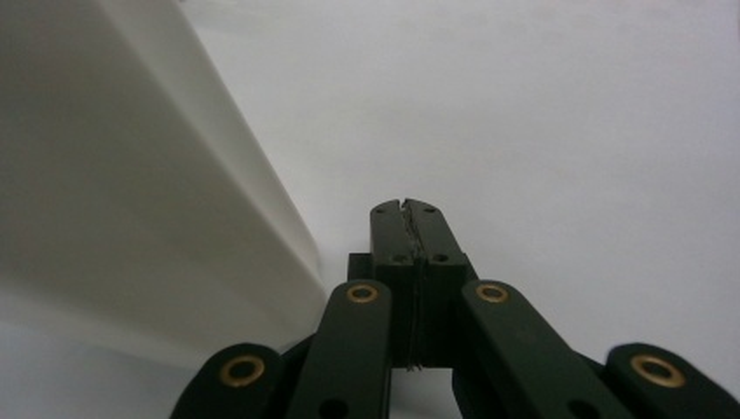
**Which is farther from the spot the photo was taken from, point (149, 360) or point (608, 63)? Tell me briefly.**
Point (608, 63) is further.

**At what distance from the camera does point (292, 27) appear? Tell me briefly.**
Maybe 18.3 cm.

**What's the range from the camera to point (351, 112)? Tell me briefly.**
About 15.1 cm from the camera.

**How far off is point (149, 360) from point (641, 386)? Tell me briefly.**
I get 12.0 cm.

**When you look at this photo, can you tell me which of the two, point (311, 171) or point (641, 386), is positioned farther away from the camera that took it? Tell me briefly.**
That's point (311, 171).

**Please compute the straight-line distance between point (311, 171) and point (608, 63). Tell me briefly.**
Estimated: 12.5 cm.

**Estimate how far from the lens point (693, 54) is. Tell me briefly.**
The camera is 14.7 cm from point (693, 54).

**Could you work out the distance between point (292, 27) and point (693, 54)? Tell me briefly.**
It comes to 17.0 cm.

